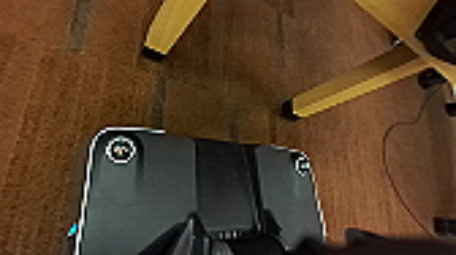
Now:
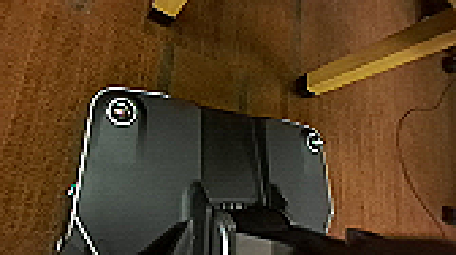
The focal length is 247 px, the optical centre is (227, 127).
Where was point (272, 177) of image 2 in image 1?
[266, 203]
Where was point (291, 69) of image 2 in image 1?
[278, 94]
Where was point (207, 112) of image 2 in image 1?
[201, 144]
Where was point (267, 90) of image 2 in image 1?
[256, 116]
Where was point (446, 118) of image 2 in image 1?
[427, 131]
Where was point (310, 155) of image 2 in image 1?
[300, 180]
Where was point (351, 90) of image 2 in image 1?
[335, 111]
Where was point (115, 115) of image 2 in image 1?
[114, 154]
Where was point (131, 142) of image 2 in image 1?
[130, 179]
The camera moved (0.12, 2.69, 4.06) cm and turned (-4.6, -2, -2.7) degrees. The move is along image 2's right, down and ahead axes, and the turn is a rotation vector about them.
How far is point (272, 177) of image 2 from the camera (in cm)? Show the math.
In image 1: (266, 203)
Lens distortion: small
Without the rotation = (266, 203) rotated by (4.6, 2, 2.7) degrees = (271, 184)
Disparity in y = 184 - 177 = 7 px, too small to triangulate
Estimated depth ≈ 64.1 cm
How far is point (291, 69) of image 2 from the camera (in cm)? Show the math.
In image 1: (278, 94)
Lens distortion: small
Without the rotation = (278, 94) rotated by (4.6, 2, 2.7) degrees = (290, 76)
Disparity in y = 76 - 69 = 7 px, too small to triangulate
Estimated depth ≈ 119.3 cm
